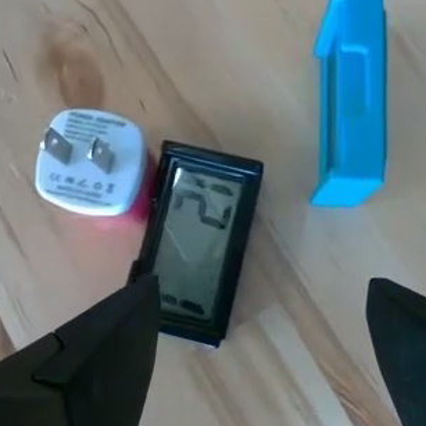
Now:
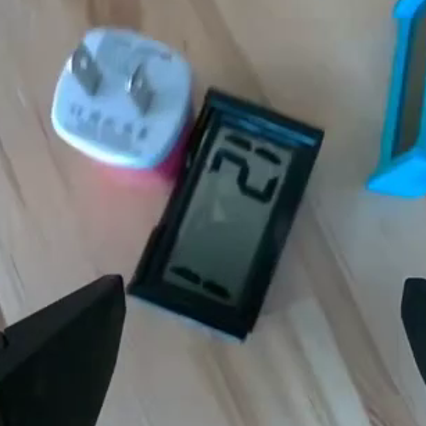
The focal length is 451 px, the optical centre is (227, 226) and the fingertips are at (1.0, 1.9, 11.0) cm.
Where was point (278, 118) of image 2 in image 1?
[223, 157]
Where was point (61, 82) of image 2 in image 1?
[40, 157]
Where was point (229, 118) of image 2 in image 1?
[184, 163]
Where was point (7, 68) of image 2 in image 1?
out of view
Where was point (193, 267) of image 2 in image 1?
[169, 290]
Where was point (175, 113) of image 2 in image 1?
[134, 167]
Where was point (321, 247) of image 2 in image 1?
[278, 260]
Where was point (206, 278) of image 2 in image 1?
[181, 299]
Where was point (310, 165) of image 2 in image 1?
[256, 192]
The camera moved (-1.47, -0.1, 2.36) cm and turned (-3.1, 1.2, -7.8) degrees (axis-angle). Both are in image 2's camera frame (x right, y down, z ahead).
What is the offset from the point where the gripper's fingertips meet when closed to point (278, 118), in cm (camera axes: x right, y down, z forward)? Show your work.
In image 1: (223, 157)
Lens distortion: small
Corrected for the turn = (223, 157) rotated by (3.1, -1.2, 7.8) degrees = (225, 131)
Parallax in x = 225 - 278 = -53 px
Pixels from centre = 225 - 227 = -2 px
Depth = (focal length × move right - pixels from centre × move ahead) / parallax = (451 × (-1.47) - (-2) × 2.36) / (-53) = (-662.97 - (-4.72)) / (-53) = -658.25 / (-53) = 12.4 cm
Right of the camera = (x - centre x) × depth / focal length = (278 - 227) × 12.4 / 451 = 1.4 cm
Down from the camera = (y - centre y) × depth / focal length = (118 - 226) × 12.4 / 451 = -3.0 cm
From the fingertips = (right, down, depth) - fingertips = (1.4, -3.0, 12.4) - (1.0, 1.9, 11.0) = (0.4, -4.9, 1.4) cm
Would closing now pinch that exact spot? no
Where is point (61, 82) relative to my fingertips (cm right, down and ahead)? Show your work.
In image 1: (40, 157)
Lens distortion: small
Corrected for the turn = (40, 157) rotated by (3.1, -1.2, 7.8) degrees = (40, 105)
Parallax in y = 105 - 82 = 23 px
Pixels from centre = 105 - 226 = -121 px
Depth = (focal length × move down - pixels from centre × move ahead) / parallax = (451 × (-0.1) - (-121) × 2.36) / 23 = (-45.1 - (-285.56)) / 23 = 240.46 / 23 = 10.5 cm
Right of the camera = (x - centre x) × depth / focal length = (61 - 227) × 10.5 / 451 = -3.9 cm
Down from the camera = (y - centre y) × depth / focal length = (82 - 226) × 10.5 / 451 = -3.4 cm
From the fingertips = (right, down, depth) - fingertips = (-3.9, -3.4, 10.5) - (1.0, 1.9, 11.0) = (-4.9, -5.3, -0.5) cm
Would closing now pinch that exact spot? no
